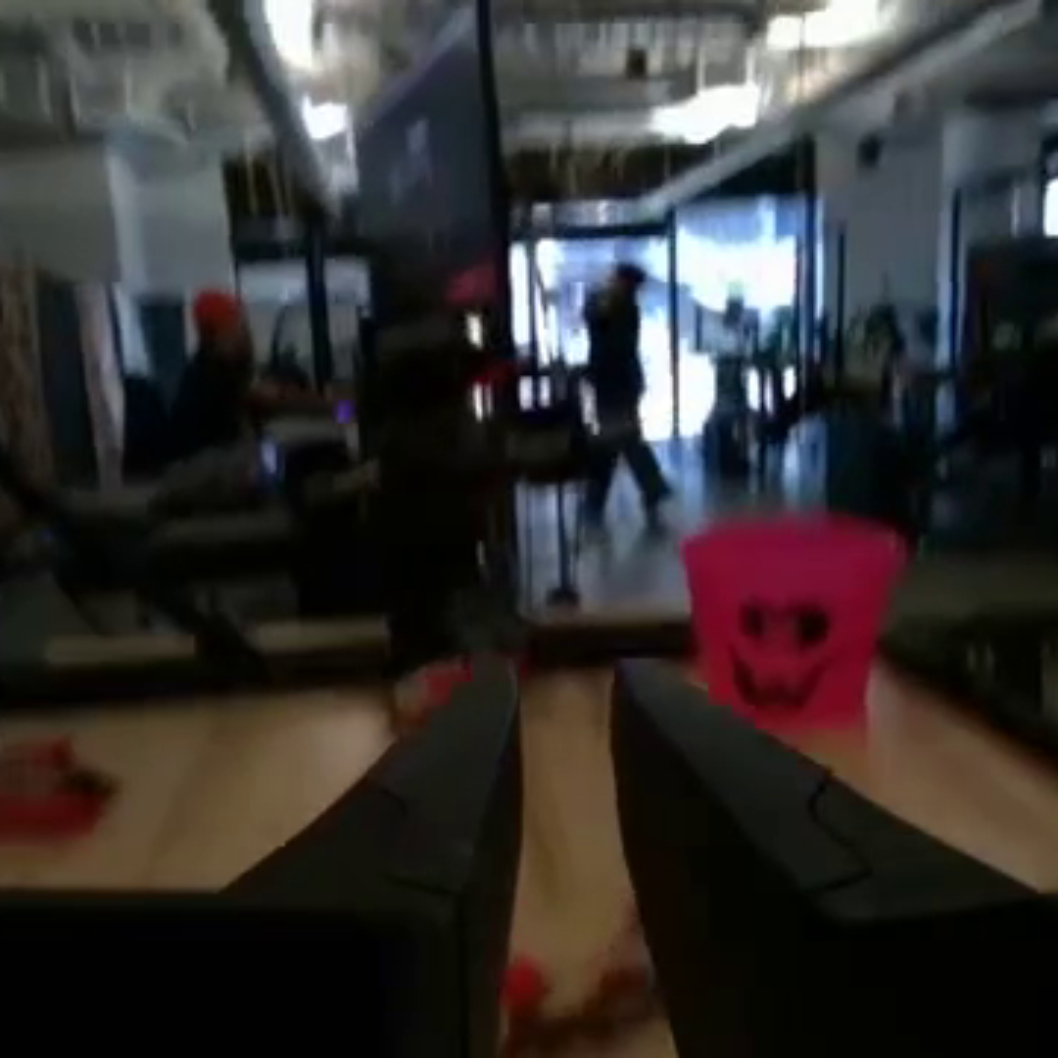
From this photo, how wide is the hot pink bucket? 12.0 centimetres
